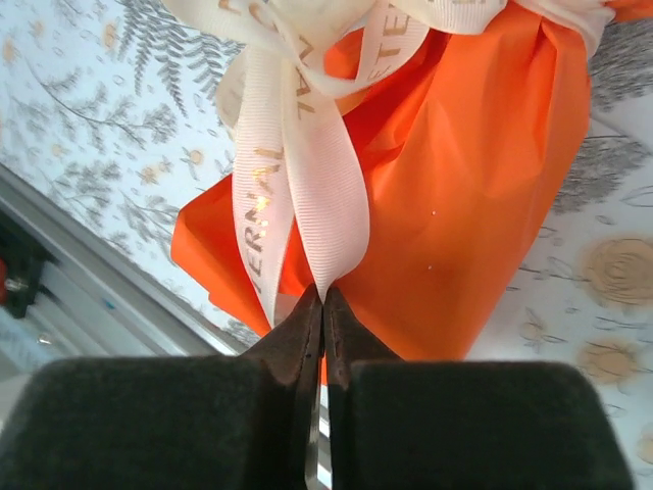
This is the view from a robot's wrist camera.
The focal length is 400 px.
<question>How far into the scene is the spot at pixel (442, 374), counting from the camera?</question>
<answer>0.034 m</answer>
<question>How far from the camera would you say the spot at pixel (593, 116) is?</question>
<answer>0.157 m</answer>
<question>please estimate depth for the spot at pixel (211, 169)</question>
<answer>0.240 m</answer>
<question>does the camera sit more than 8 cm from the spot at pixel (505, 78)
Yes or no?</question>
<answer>yes</answer>
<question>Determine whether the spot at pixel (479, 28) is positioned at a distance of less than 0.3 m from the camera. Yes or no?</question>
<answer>yes</answer>
